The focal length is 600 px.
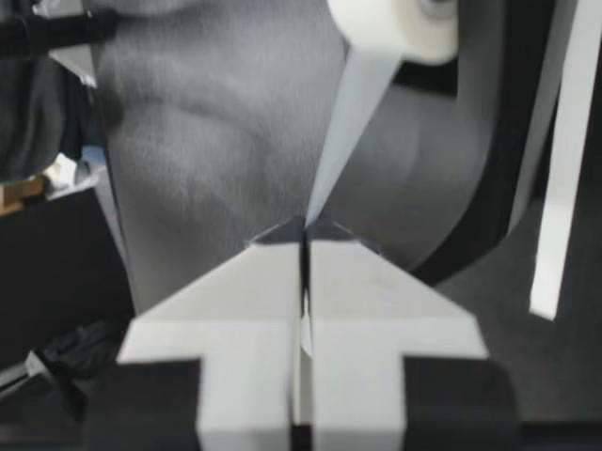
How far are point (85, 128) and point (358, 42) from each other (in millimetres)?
938

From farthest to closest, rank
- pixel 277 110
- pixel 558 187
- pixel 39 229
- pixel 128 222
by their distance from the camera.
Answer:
1. pixel 39 229
2. pixel 128 222
3. pixel 277 110
4. pixel 558 187

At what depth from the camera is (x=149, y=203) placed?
400 mm

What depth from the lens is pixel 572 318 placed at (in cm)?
19.4

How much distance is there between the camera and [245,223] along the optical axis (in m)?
0.320

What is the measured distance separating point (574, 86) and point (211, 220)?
0.222m

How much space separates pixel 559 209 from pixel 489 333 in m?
0.058

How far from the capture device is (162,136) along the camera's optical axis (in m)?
0.354

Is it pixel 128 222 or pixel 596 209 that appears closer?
pixel 596 209

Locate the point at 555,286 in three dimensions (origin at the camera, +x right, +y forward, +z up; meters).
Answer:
(0.084, 0.195, -0.017)

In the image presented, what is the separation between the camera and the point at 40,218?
88.5 cm

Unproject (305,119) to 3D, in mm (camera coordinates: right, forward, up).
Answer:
(3, 256, 49)

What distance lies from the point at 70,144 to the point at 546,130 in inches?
37.12

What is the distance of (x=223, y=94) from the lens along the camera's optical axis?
293 millimetres

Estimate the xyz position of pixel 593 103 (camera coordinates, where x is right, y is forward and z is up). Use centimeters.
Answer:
(8.3, 16.8, 3.7)

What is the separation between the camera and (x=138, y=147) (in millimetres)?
381

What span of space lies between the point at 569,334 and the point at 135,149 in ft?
0.934

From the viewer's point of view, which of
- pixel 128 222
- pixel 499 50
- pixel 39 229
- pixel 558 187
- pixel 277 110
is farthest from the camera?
pixel 39 229

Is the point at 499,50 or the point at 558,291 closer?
the point at 499,50

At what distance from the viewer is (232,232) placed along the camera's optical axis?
334 mm

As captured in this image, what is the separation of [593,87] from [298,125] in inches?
4.93

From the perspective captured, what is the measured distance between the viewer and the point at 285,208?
289 mm

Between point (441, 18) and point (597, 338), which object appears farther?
point (597, 338)
